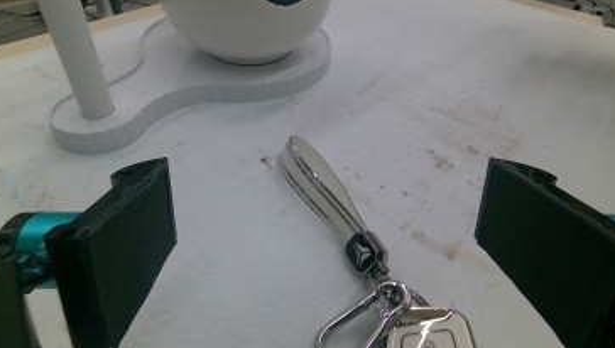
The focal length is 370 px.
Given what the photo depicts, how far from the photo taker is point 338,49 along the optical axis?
0.37 meters

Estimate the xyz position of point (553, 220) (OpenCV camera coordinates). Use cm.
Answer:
(5.2, 1.0, 7.9)

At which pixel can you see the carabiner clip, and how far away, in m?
(352, 328), 0.160 m

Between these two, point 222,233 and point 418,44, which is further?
point 418,44

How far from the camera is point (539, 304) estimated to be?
0.271 feet

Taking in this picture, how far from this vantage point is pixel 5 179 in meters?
0.20

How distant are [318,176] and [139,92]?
151mm

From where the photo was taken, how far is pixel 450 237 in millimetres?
204

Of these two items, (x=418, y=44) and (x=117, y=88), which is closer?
(x=117, y=88)

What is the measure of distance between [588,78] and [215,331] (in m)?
0.41

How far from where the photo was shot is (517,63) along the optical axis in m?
0.38

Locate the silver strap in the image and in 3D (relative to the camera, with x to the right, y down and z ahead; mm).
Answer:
(323, 191), at (8, 9, 194)

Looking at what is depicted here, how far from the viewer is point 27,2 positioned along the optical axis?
1.91m

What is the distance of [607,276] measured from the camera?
0.219ft

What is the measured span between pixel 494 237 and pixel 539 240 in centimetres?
1.6

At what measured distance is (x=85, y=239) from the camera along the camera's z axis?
61 mm

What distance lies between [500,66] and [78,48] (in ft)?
1.20

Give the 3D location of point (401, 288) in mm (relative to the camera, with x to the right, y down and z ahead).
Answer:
(40, 48, 157)

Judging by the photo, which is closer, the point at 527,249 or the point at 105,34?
the point at 527,249
